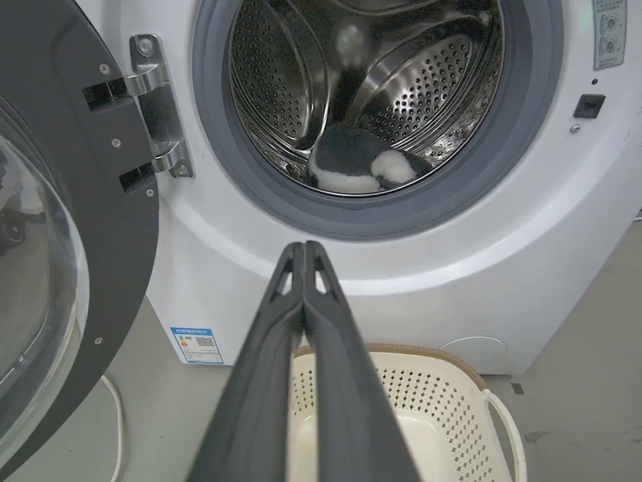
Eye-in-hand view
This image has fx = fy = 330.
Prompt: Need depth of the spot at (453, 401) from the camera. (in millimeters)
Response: 488

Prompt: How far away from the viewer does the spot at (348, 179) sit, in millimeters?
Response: 530

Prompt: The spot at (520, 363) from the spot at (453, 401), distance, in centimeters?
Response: 15.8

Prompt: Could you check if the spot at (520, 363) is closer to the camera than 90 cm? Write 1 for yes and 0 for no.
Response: 1

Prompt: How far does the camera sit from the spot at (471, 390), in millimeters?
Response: 451

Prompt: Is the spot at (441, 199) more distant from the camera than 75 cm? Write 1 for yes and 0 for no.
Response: 0

